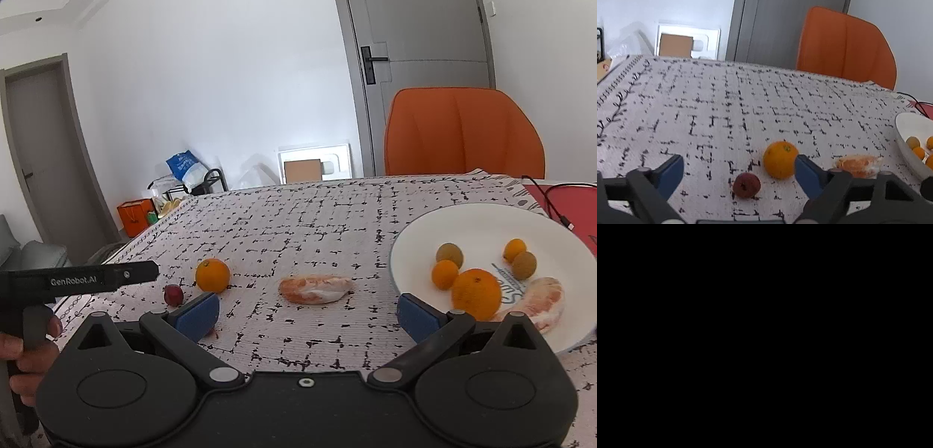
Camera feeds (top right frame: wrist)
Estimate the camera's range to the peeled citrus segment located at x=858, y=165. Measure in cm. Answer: around 23.3 centimetres
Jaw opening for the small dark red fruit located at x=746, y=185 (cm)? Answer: around 2.3 centimetres
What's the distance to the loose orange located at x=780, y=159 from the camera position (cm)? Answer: around 21.2 centimetres
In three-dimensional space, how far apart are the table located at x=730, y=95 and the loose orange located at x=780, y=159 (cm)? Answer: around 16.4 centimetres
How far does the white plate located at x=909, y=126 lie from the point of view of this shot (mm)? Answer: around 325 millimetres
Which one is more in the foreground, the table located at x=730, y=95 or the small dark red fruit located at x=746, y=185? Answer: the small dark red fruit
